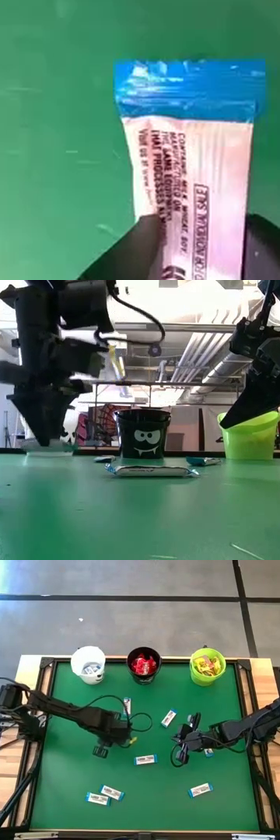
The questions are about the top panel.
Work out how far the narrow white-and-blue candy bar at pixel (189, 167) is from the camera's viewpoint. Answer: 0.102 m
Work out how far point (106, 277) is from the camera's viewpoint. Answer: 0.073 m
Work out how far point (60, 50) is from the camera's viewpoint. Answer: 0.131 m
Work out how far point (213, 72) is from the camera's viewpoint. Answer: 0.100 m
